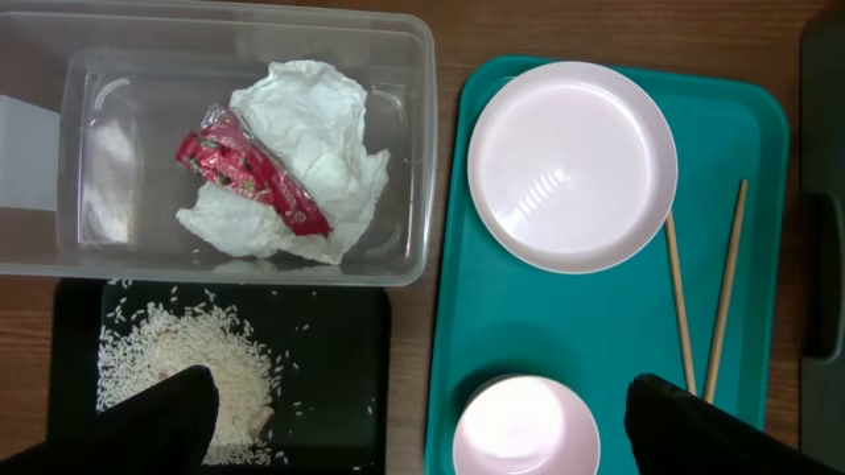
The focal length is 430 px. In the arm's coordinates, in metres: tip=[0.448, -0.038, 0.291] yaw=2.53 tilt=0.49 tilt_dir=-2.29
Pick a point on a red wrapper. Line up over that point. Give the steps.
Red wrapper: pixel (227, 157)
Where the gripper would land: (403, 285)
Error right in the picture: about -0.145 m
Error up in the picture: about 0.104 m
Picture right, in the arm's axes = (cos(yaw), sin(yaw)) = (cos(2.53), sin(2.53)) = (-0.819, 0.574)
Picture up, in the arm's axes = (-sin(yaw), cos(yaw)) = (-0.574, -0.819)
Move = error right * picture right + error up * picture up = -0.145 * (-0.819, 0.574) + 0.104 * (-0.574, -0.819) = (0.059, -0.168) m
New position = tip + move = (0.448, -0.038) + (0.059, -0.168) = (0.507, -0.206) m
Distance to move = sqrt(0.059^2 + (-0.168)^2) = 0.178 m
Lined up already (within 0.02 m)? 0.178 >= 0.02, so no
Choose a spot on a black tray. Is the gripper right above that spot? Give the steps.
Black tray: pixel (330, 440)
Where the gripper would land: (403, 285)
Error right in the picture: about -0.062 m
Error up in the picture: about -0.139 m
Picture right, in the arm's axes = (cos(yaw), sin(yaw)) = (cos(2.53), sin(2.53)) = (-0.819, 0.574)
Picture up, in the arm's axes = (-sin(yaw), cos(yaw)) = (-0.574, -0.819)
Move = error right * picture right + error up * picture up = -0.062 * (-0.819, 0.574) + (-0.139) * (-0.574, -0.819) = (0.131, 0.078) m
New position = tip + move = (0.448, -0.038) + (0.131, 0.078) = (0.579, 0.040) m
Distance to move = sqrt(0.131^2 + 0.078^2) = 0.152 m
Lined up (within 0.02 m)? 0.152 >= 0.02, so no
